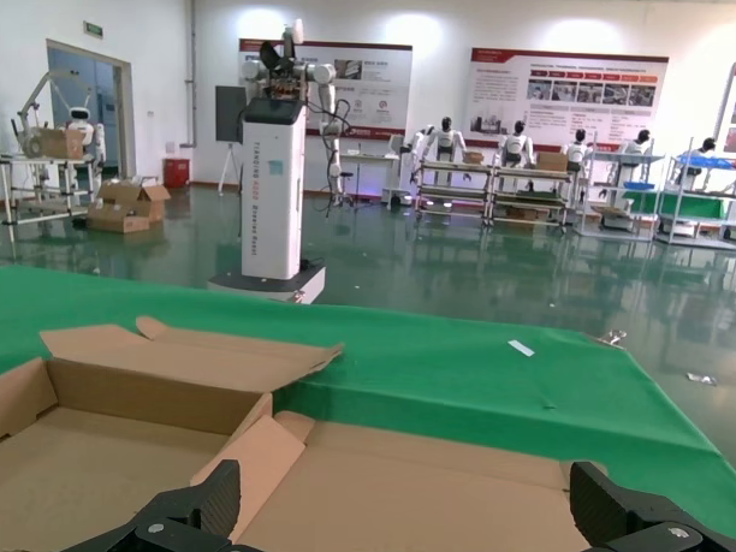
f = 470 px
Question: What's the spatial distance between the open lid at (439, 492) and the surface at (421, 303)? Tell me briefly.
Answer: approx 9.2 feet

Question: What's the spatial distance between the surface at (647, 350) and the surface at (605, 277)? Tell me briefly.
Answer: approx 4.8 feet

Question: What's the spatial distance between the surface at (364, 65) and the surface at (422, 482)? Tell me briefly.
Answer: approx 21.2 feet

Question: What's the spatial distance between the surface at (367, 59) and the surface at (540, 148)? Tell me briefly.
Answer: approx 8.3 feet

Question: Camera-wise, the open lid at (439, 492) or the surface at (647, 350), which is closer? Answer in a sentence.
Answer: That would be the open lid at (439, 492).

